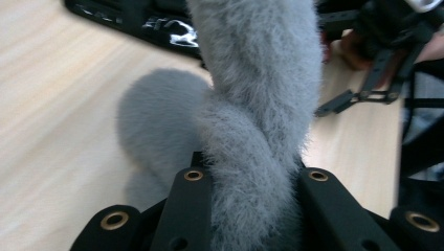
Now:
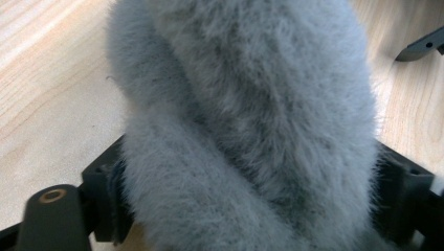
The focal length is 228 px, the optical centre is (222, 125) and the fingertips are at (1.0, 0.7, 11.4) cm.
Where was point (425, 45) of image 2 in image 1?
[324, 109]
